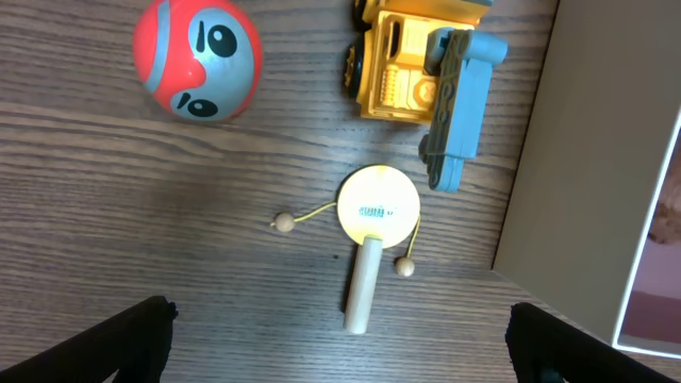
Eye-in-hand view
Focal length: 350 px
Q: So how far away from us is the surface at (659, 168) in this picture? Use inches. Leave out the unit.
A: 5.4
Q: How far do you reckon the surface at (545, 23) is from the surface at (659, 168)? Use inches. Leave out the unit.
A: 4.9
Q: Quick one: depth of the surface at (655, 255)? Use inches. Leave out the unit.
A: 9.6
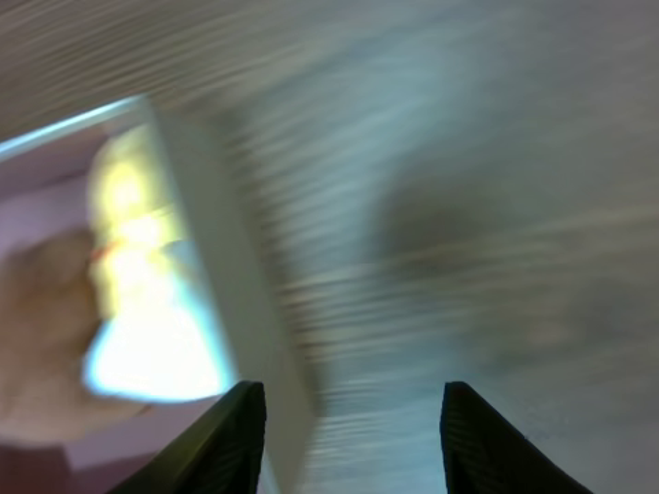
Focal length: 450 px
Q: So how far away from us is the surface at (28, 346) in this picture? Use inches. Leave out the unit.
A: 8.6
Q: How far do you reckon the surface at (330, 464) is from the surface at (435, 339)? Use inches. Leave out the unit.
A: 4.2
Q: Quick one: depth of the surface at (330, 464)? Use inches. Leave out the unit.
A: 11.1
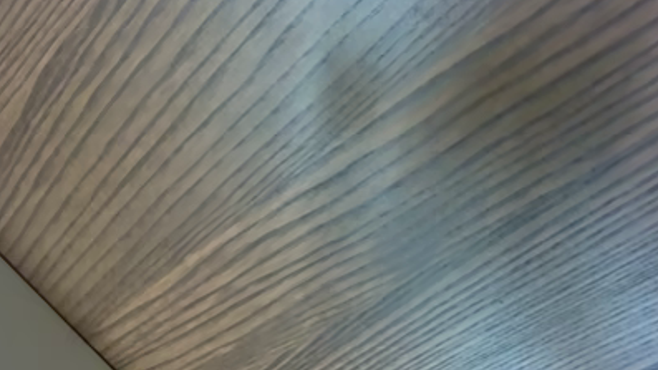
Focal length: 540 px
Q: So how far away from us is the surface at (383, 359) in this picture? Use inches. Leave out the unit.
A: 10.7
Q: How far do you reckon the surface at (70, 170) is from the surface at (292, 188)? Use inches. Leave out the unit.
A: 4.7
Q: Quick one: depth of the surface at (37, 58)? Use inches. Leave out the unit.
A: 10.1
